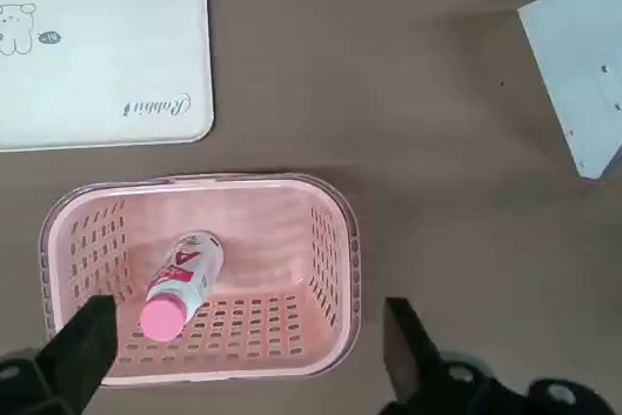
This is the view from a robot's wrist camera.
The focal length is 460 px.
<question>Along the gripper's pointing direction, how far is the fingertip plane from the white bottle at (185, 279)?</question>
<answer>Approximately 272 mm.</answer>
<question>Say whether the cap at (164, 313) is left of the gripper.</question>
<answer>Yes.</answer>
<question>In the gripper frame, what's the up/down move from the current aim to the cap at (164, 313)?</question>
<answer>117 mm down.</answer>
<question>Quick one: in the hand's frame, is the pink basket at (281, 313) up or down from the tool line, and how far?</question>
<answer>188 mm down.</answer>
